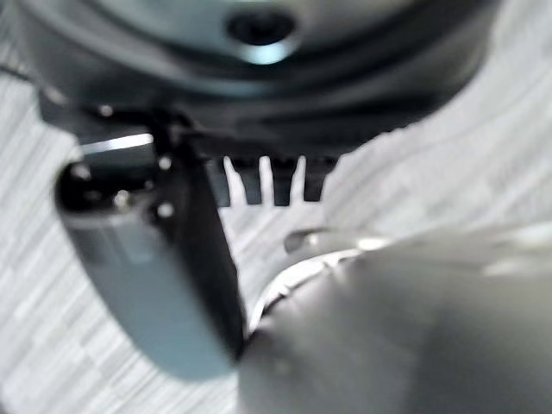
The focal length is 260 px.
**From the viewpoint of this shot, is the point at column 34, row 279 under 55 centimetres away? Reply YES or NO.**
NO

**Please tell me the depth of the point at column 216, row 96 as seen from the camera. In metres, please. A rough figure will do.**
0.05 metres

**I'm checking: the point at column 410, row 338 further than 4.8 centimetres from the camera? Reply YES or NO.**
YES

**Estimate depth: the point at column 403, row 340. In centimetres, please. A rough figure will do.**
9 centimetres

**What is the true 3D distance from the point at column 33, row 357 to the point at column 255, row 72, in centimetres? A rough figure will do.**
109 centimetres

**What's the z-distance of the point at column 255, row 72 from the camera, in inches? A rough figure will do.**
2 inches

